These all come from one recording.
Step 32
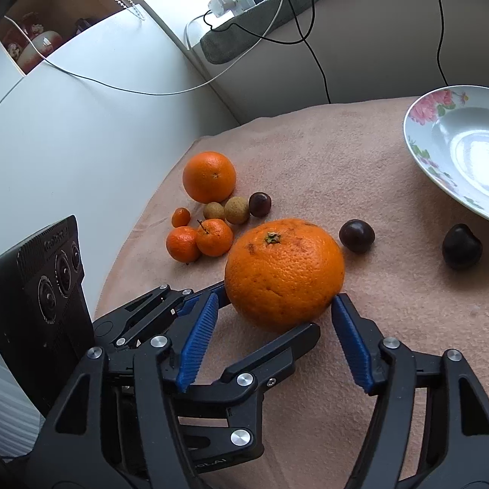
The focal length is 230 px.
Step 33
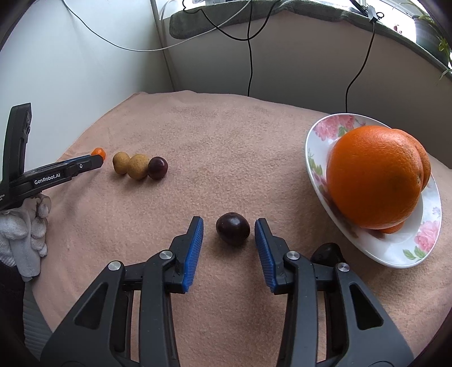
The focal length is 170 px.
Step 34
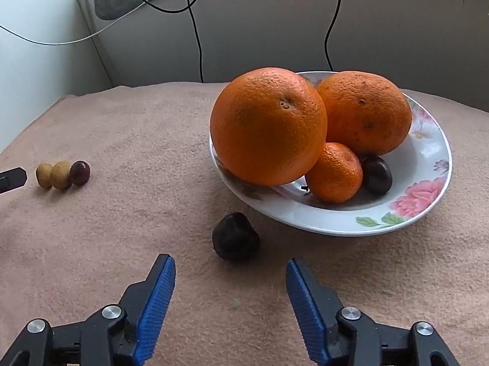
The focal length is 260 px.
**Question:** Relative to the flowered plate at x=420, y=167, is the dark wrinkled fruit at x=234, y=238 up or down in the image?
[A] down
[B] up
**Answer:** [A] down

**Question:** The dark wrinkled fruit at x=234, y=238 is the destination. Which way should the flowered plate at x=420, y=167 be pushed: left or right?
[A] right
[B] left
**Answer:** [B] left

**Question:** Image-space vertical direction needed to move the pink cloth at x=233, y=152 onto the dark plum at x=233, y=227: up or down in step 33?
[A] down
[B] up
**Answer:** [A] down

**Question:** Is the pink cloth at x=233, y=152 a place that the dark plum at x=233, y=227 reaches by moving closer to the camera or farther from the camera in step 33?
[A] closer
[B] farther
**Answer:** [B] farther

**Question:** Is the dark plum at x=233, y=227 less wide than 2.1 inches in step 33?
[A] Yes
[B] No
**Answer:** [A] Yes

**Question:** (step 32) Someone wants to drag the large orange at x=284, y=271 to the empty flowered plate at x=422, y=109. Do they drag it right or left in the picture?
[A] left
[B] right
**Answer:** [B] right

